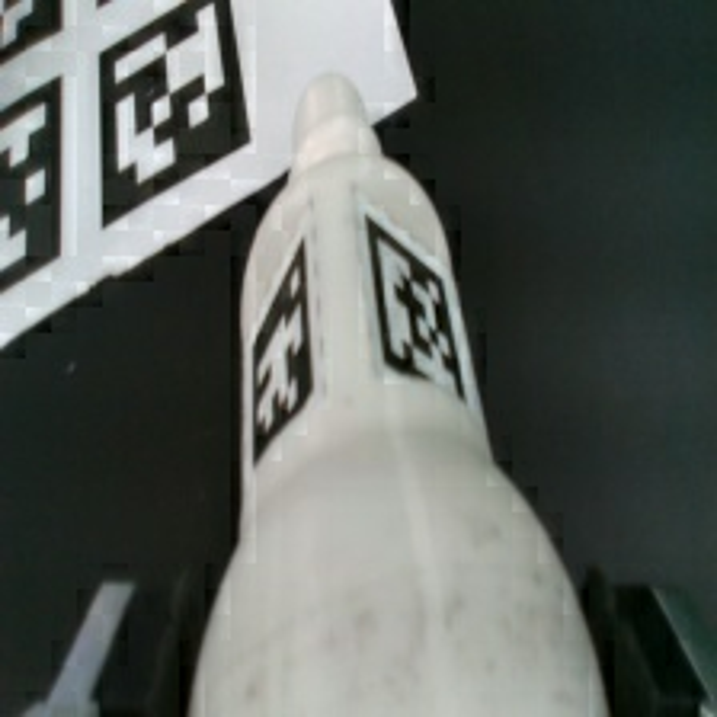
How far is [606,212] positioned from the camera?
0.133 metres

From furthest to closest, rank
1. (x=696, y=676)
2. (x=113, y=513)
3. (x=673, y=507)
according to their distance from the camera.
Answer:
1. (x=113, y=513)
2. (x=673, y=507)
3. (x=696, y=676)

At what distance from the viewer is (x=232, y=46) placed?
0.559 feet

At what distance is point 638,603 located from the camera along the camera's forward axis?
7.9cm

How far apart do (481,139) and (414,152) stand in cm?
1.9

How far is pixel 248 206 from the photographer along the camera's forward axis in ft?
0.497

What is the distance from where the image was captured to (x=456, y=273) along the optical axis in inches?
5.30

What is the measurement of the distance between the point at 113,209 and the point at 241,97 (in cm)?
4.4

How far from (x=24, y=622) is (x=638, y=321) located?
0.159m

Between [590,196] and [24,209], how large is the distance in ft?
0.568

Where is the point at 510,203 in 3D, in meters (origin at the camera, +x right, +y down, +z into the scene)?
(0.040, -0.023, 0.138)

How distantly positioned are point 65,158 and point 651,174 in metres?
0.178

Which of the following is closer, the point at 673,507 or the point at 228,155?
the point at 673,507

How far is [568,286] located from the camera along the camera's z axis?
0.129 m

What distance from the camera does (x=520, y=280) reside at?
0.431ft

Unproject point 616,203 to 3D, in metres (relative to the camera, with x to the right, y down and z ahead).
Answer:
(0.066, -0.022, 0.133)

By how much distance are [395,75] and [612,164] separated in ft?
0.208

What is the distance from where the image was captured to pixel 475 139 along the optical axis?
14.5cm

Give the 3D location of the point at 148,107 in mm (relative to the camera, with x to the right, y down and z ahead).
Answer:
(-71, -46, 168)

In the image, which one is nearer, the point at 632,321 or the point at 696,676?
the point at 696,676

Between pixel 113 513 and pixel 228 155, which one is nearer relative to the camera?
pixel 113 513

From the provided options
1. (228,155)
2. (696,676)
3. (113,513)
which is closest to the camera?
(696,676)

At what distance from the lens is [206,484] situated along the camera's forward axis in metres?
0.130
